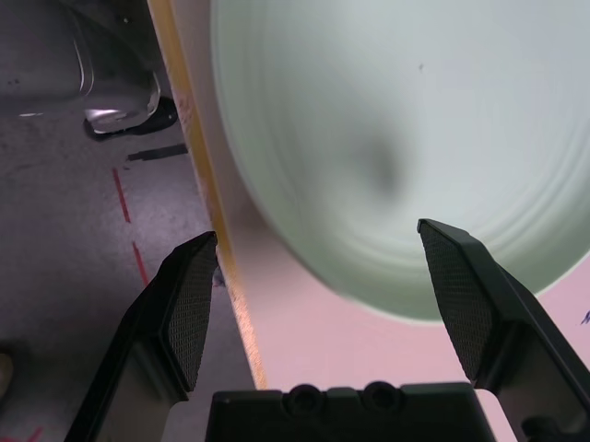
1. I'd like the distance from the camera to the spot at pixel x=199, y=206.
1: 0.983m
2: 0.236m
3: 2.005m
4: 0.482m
1
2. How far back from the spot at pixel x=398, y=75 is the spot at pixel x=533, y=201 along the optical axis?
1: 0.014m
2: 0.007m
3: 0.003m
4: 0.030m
4
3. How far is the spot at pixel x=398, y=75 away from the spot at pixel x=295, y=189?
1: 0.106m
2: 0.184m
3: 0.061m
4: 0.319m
3
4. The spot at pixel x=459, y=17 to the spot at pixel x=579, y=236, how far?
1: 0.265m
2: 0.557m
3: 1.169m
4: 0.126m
4
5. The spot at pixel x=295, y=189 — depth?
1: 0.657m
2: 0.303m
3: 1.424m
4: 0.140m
4
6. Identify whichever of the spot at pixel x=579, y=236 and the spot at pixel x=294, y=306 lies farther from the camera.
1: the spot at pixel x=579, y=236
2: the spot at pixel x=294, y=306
1
